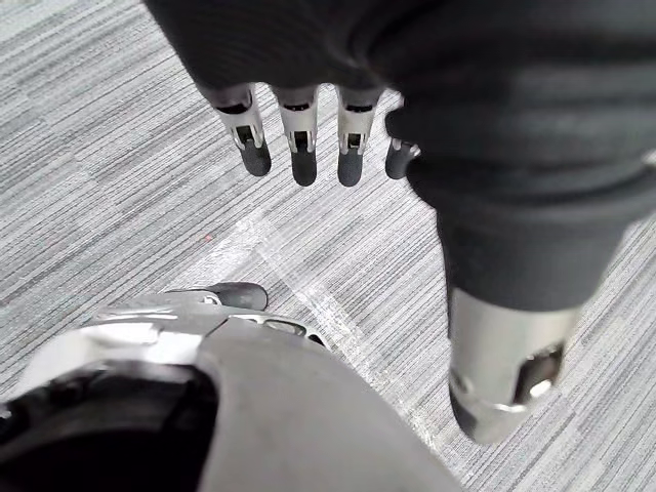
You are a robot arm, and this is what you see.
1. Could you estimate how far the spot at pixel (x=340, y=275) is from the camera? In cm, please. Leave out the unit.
56.6
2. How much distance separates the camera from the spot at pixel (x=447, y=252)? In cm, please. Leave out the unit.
6.9
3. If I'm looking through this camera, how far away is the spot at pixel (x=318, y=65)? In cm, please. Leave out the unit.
7.7
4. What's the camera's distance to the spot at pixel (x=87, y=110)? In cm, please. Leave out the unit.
50.8
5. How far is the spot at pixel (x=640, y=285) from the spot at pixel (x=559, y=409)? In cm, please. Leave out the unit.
35.8
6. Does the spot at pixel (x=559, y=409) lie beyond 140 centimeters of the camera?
no
